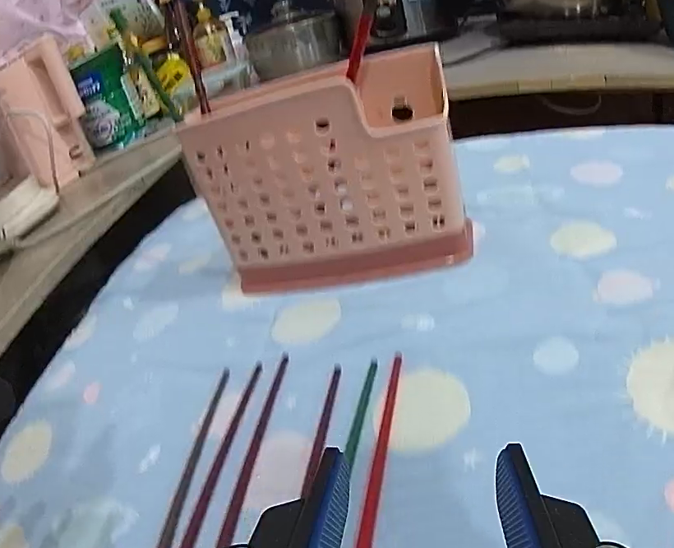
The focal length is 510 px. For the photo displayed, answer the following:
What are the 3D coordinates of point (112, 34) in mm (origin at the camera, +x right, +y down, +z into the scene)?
(-493, -513, 926)

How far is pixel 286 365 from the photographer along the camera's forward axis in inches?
12.44

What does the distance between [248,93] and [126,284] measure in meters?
0.241

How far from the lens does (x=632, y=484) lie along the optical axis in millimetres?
177

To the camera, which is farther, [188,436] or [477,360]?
[188,436]

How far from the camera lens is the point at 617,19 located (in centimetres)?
67.0

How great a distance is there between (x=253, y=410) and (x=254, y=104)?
18.7 cm

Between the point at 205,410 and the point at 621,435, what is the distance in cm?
24.1

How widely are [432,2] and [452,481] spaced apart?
892 millimetres

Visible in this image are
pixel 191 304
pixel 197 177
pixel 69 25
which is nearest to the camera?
pixel 197 177

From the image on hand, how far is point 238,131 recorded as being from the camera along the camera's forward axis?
0.323 metres

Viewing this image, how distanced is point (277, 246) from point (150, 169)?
30.5 centimetres

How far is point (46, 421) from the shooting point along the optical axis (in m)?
0.358

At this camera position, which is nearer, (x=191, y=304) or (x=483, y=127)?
(x=191, y=304)

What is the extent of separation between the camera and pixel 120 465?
29.2cm

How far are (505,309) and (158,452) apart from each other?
9.14 inches

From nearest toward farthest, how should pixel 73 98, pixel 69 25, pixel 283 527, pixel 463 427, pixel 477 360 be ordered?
pixel 283 527
pixel 463 427
pixel 477 360
pixel 73 98
pixel 69 25

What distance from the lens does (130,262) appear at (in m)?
0.544

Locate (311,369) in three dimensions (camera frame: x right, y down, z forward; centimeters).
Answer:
(-1.6, 5.7, 30.5)

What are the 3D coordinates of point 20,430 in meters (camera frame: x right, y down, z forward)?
(-0.278, 0.121, 0.362)

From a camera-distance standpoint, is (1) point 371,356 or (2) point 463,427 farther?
(1) point 371,356

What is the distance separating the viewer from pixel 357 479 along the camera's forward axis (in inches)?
9.12

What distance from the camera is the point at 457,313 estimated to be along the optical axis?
0.305 metres
